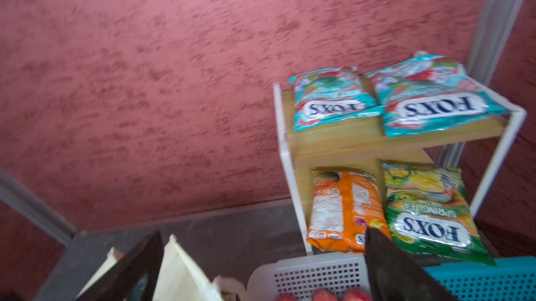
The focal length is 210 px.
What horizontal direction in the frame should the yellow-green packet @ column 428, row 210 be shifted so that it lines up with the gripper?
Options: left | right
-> left
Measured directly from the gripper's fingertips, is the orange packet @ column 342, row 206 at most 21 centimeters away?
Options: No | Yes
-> No
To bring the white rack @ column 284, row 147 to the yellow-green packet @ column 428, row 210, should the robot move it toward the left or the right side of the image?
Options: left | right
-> right
